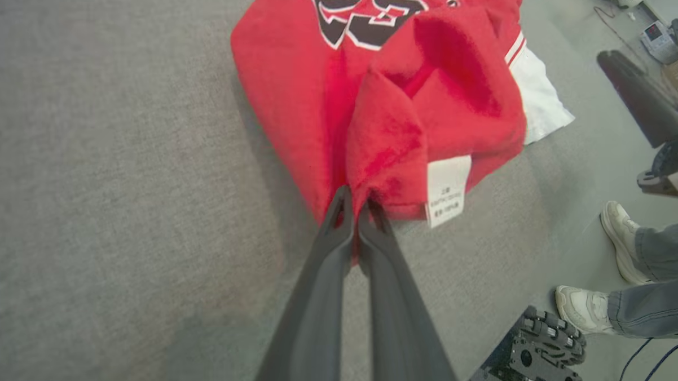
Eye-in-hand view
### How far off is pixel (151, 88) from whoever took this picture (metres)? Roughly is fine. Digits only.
0.15

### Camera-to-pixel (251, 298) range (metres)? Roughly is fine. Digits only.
0.14

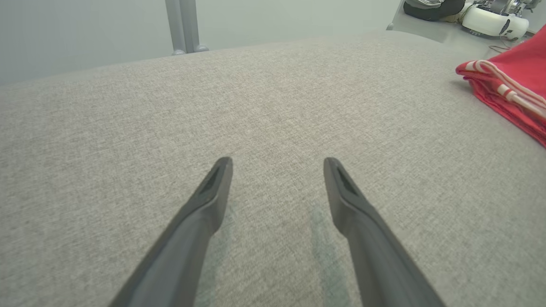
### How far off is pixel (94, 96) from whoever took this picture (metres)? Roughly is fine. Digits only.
0.17

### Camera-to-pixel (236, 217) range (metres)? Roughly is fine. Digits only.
0.11

